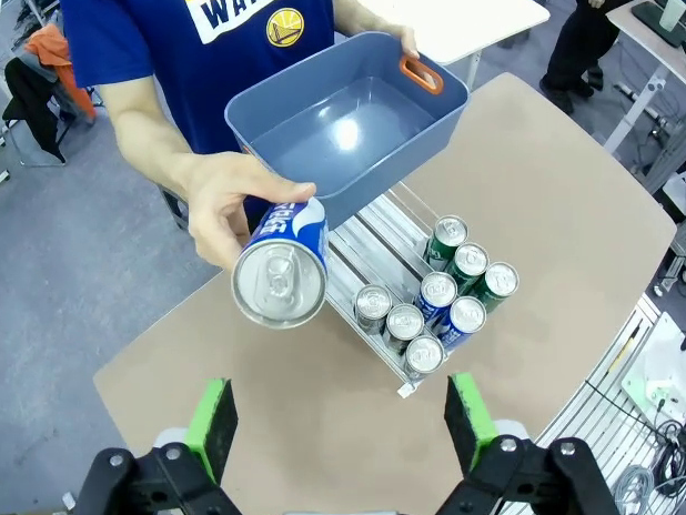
From where the picture was taken, the can at (279, 273) is about 230mm away.
From the viewpoint of this photo, the blue bin at (351, 123) is 557mm away.
Point (594, 503) lies at roughly 69mm from the camera.
The extra depth of point (621, 60) over point (285, 169) is 1737mm.
